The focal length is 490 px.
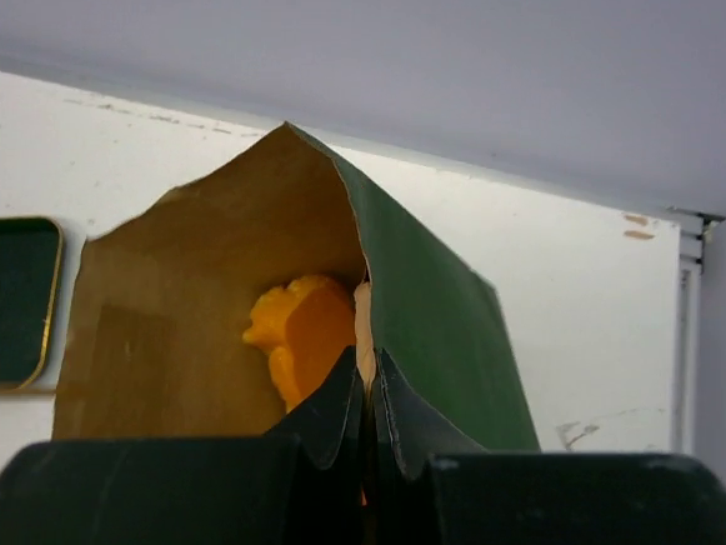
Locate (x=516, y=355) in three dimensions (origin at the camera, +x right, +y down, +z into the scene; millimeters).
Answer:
(154, 83, 489)

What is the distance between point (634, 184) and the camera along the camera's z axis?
1.716ft

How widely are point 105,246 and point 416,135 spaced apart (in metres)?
0.407

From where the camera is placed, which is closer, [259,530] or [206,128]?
[259,530]

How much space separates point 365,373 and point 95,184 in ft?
1.804

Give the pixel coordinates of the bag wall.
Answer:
(430, 313)

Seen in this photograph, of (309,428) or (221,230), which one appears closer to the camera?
(309,428)

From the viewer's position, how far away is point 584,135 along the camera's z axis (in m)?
0.477

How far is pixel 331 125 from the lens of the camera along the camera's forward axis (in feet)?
1.881

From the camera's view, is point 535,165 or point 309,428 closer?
point 309,428

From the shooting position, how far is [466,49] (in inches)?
16.53

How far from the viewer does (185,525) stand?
0.099ft

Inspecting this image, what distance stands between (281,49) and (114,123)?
0.245 m

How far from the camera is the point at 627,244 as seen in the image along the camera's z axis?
0.530m

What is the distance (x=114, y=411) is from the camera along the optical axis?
203 mm

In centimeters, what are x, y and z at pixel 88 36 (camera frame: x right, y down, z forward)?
(-30.3, -25.9, 54.2)

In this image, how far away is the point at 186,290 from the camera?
246mm

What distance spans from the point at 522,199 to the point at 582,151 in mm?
80
